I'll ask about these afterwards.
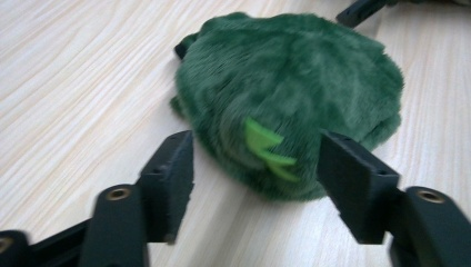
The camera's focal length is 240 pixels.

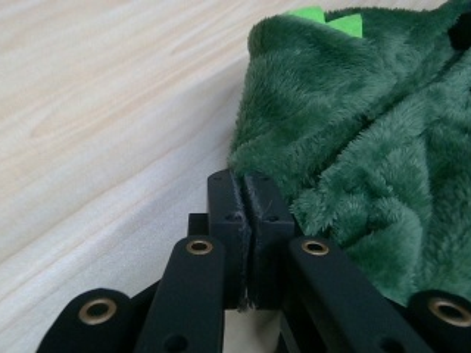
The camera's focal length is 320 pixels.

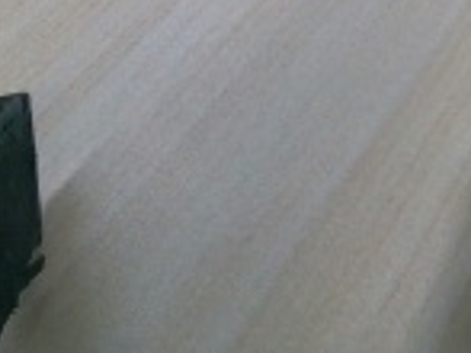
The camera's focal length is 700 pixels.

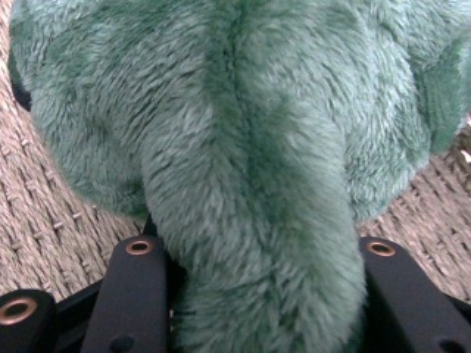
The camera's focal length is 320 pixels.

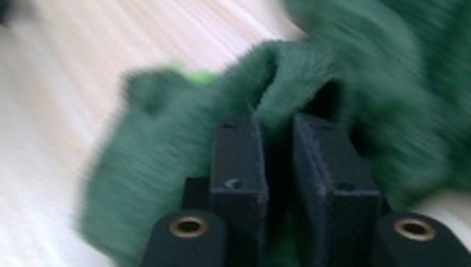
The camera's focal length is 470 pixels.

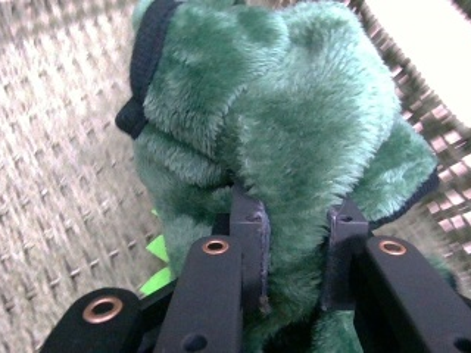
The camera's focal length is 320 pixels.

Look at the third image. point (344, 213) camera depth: 10.8 cm.
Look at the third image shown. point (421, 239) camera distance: 10.6 cm.
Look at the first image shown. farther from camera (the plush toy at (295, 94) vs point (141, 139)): Point (141, 139).
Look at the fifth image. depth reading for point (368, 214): 7.3 cm.
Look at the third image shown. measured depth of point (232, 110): 11.4 cm.
